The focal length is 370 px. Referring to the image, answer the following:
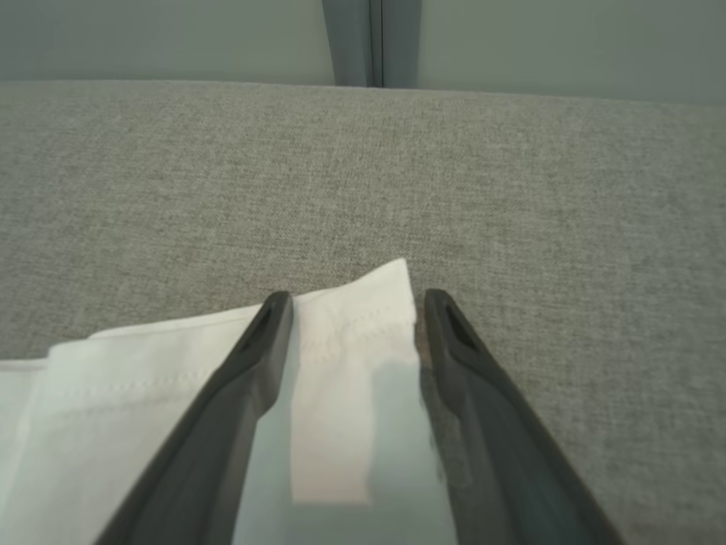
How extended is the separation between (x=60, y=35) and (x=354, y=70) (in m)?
0.334

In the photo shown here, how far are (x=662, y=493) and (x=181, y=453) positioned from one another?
3.83 inches

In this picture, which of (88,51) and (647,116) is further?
(88,51)

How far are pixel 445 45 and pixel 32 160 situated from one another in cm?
37.4

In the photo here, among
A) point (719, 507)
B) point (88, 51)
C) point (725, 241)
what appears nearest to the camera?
point (719, 507)

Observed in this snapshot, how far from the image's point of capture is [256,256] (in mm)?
109

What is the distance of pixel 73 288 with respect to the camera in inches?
4.15

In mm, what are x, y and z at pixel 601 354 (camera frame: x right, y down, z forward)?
(57, 20, 92)

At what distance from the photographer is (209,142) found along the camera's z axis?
0.423ft

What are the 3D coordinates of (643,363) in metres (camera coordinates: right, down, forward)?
(0.066, 0.022, 0.091)

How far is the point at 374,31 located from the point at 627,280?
360mm

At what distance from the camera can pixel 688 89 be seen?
0.375 meters

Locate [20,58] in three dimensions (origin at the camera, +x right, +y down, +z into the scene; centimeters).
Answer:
(-41.8, -26.2, 41.6)

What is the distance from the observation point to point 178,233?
0.113m

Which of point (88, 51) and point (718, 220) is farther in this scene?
point (88, 51)

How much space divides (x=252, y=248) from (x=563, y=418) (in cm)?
9.1

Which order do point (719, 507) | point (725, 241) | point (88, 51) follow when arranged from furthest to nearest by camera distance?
point (88, 51), point (725, 241), point (719, 507)

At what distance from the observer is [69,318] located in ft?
0.331

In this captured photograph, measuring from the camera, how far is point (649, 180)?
119 millimetres

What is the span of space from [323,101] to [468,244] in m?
0.079

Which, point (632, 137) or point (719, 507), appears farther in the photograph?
point (632, 137)

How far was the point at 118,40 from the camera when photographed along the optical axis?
0.389 meters

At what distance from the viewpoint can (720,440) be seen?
0.083 meters
